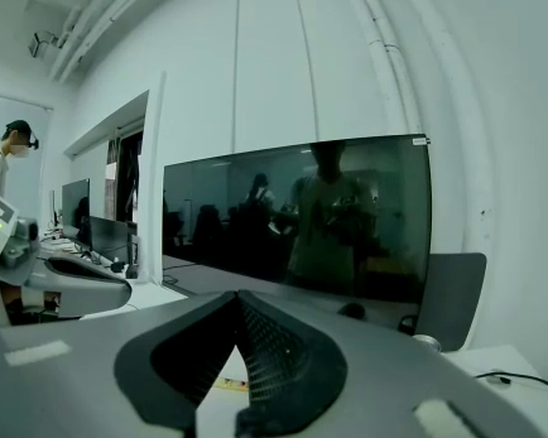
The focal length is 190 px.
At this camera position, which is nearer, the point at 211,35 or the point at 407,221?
the point at 407,221

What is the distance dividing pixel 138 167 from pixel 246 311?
172.4 cm

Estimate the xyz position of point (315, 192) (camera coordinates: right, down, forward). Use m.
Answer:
(0.071, -0.045, 0.330)

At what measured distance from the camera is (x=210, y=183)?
0.416 meters

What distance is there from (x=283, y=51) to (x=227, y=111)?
1.027 ft

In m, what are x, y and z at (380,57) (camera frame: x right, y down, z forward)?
(0.299, -0.403, 0.377)

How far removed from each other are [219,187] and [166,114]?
27.72 inches

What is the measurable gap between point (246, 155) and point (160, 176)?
62.6 cm

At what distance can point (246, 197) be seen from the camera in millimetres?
381

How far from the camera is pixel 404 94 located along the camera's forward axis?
1.247 feet

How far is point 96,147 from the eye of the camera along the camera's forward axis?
1373 millimetres

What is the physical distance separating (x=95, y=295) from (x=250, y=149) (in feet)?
1.955

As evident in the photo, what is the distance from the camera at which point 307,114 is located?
0.550 metres

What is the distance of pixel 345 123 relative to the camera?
1.693 feet

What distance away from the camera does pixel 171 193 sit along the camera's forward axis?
1.546 ft

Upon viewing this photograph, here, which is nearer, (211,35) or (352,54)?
(352,54)

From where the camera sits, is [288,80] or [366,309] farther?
[288,80]

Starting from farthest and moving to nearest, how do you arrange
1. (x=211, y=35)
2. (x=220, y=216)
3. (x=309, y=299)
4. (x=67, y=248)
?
(x=67, y=248) → (x=211, y=35) → (x=220, y=216) → (x=309, y=299)

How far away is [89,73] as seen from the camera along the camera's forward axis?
51.99 inches

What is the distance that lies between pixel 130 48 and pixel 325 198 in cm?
193.5

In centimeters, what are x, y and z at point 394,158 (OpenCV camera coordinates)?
(19.4, -9.0, 27.7)

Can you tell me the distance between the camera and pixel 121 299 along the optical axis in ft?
0.481

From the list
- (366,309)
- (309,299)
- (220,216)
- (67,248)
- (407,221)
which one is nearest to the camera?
(407,221)
